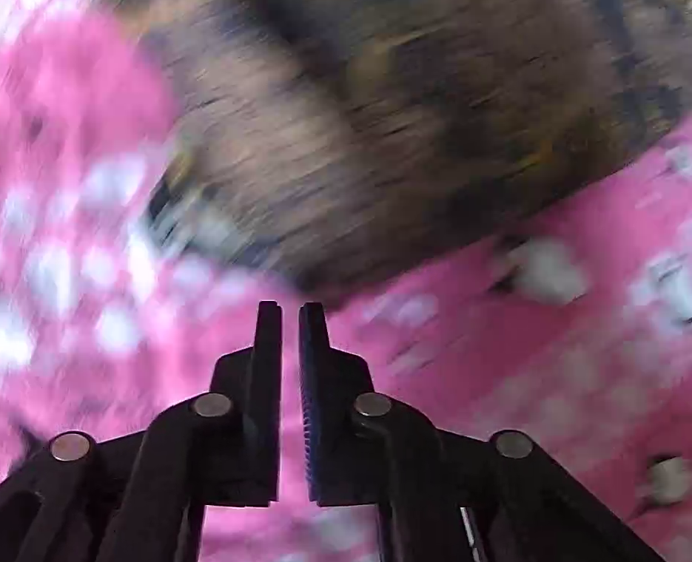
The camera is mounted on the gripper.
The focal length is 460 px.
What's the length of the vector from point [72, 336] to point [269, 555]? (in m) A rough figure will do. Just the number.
0.09
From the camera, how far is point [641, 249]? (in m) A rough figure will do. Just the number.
0.20
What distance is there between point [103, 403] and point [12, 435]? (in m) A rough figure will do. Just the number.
0.03
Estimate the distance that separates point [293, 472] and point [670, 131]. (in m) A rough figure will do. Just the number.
0.30
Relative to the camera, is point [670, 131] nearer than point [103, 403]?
No
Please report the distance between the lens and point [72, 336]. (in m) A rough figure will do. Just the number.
0.12
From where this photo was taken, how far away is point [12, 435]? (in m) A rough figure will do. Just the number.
0.10
